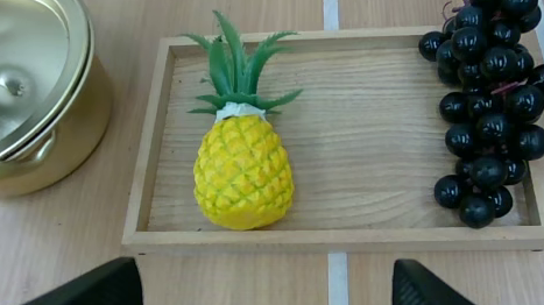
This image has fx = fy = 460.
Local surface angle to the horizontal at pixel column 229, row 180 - 16 deg
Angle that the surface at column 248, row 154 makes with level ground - 14 deg
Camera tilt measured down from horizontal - 63 deg
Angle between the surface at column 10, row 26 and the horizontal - 10 deg
